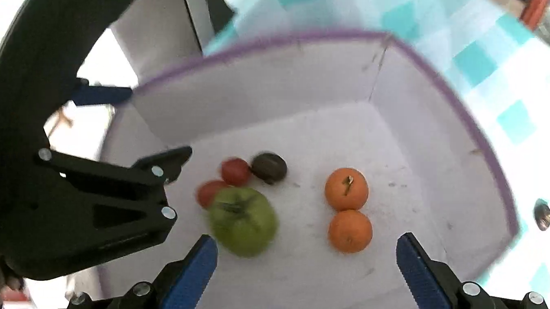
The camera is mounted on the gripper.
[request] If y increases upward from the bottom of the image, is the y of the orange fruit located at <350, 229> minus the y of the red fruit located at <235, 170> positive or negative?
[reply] negative
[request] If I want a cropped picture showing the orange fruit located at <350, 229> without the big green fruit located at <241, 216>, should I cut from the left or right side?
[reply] left
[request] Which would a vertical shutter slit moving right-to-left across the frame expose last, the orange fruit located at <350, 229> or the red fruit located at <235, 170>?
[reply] the red fruit
